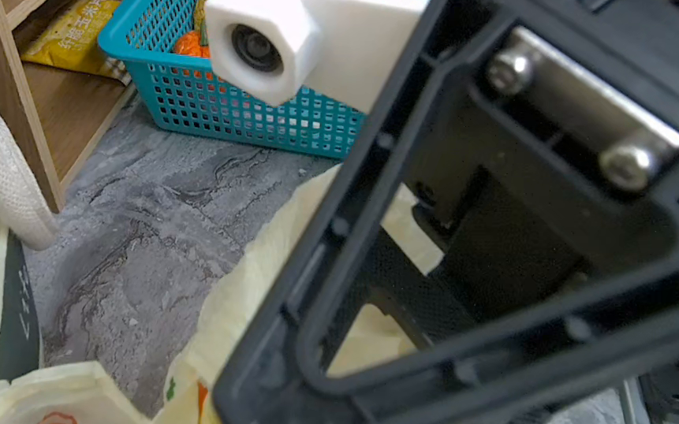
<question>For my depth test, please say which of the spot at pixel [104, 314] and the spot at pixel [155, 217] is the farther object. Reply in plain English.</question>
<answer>The spot at pixel [155, 217], by depth.</answer>
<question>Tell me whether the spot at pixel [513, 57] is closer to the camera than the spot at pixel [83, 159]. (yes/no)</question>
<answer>Yes.</answer>
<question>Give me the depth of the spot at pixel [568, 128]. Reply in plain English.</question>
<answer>Maybe 10cm.</answer>
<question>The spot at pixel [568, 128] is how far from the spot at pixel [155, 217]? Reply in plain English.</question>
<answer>About 40cm.</answer>
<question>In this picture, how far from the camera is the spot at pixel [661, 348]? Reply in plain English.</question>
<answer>Its depth is about 8cm.</answer>
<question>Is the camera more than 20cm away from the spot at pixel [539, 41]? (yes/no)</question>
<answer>No.</answer>
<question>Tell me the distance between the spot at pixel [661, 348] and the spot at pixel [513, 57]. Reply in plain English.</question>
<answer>My estimate is 5cm.</answer>
